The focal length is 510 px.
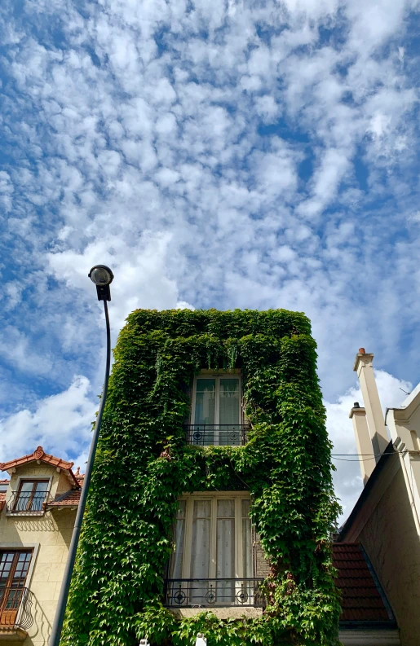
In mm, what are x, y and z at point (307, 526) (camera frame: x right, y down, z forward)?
(2250, 4726, 11742)

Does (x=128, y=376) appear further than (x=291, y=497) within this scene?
Yes

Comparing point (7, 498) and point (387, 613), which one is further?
point (7, 498)

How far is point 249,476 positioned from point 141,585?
349 cm

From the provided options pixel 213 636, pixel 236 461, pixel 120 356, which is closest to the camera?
pixel 213 636

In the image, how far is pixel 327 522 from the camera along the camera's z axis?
11.7 meters

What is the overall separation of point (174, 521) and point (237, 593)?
84.7 inches

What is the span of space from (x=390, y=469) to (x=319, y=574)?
4327 millimetres

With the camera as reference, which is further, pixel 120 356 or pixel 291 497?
pixel 120 356

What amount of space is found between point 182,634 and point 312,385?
6.85 metres

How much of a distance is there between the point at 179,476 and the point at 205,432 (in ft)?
5.58

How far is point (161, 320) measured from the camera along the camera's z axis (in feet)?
51.7

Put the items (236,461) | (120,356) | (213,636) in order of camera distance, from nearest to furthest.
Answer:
(213,636) < (236,461) < (120,356)

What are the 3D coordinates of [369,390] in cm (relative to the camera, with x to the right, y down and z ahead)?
(583, 248, 1858)

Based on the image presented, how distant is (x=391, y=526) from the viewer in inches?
569

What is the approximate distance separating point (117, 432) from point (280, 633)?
19.6 feet

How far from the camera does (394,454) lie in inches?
544

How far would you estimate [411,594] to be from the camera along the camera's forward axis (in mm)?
12734

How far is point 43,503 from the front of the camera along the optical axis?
643 inches

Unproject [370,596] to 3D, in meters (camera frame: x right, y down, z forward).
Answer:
(4.60, 7.85, 14.52)

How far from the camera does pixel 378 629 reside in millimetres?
13305

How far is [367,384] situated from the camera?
18719mm

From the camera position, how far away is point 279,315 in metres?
15.7
